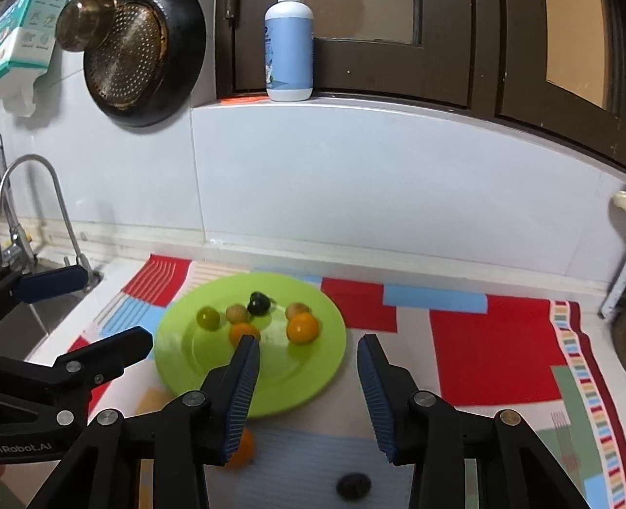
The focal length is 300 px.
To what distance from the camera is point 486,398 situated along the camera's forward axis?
0.26 metres

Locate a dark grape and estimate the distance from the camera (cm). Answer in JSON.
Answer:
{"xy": [353, 485], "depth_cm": 17.7}

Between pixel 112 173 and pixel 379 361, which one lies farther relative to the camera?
pixel 112 173

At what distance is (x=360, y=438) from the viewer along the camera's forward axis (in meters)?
0.23

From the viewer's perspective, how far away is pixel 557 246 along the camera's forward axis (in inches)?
13.31

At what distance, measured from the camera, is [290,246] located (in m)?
0.42

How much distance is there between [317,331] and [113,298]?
0.967 ft

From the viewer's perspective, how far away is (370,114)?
31.2 cm

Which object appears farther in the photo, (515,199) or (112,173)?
(112,173)

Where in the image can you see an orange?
[241, 450]

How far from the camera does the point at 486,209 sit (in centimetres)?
34.0

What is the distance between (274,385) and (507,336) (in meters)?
0.31

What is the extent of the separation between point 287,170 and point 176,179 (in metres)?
0.17

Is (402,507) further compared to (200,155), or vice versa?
(200,155)

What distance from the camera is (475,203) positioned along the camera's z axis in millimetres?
340

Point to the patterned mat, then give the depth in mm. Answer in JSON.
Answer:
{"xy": [488, 345], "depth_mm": 323}

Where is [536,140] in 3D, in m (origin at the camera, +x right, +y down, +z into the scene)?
(0.301, -0.155, 0.298)

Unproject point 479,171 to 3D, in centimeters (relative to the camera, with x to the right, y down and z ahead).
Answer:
(20.5, -10.3, 31.8)

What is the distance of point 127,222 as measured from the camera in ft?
1.50

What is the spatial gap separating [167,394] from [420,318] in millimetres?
319
